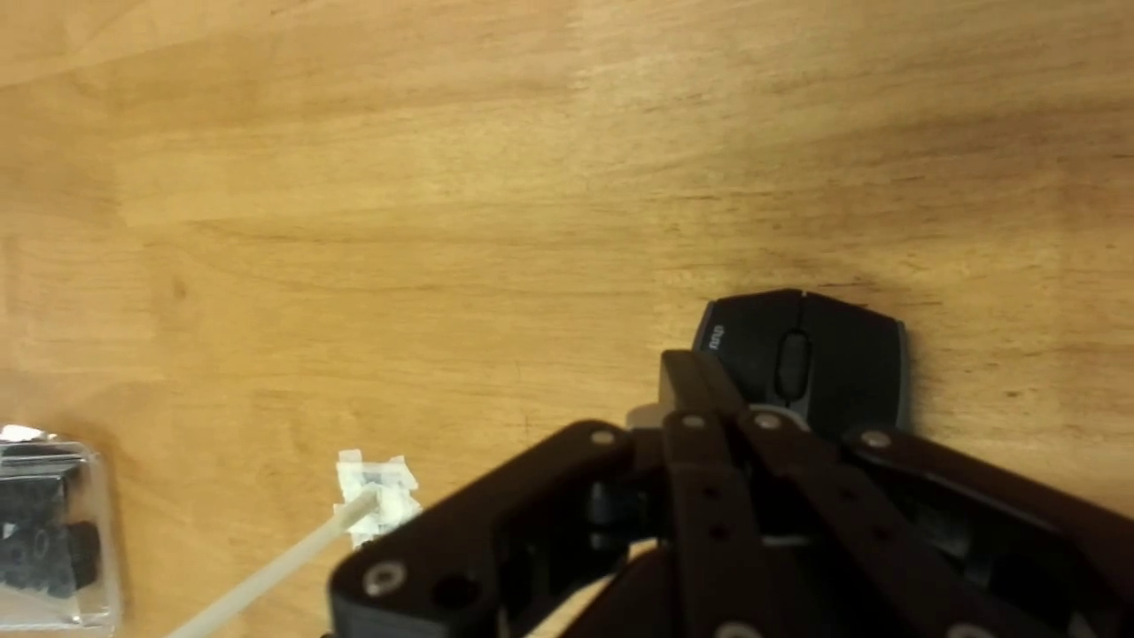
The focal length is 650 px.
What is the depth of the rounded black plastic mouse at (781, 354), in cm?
18.1
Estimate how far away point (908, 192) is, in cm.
18.4
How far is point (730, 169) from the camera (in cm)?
20.3
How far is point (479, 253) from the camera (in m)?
0.24
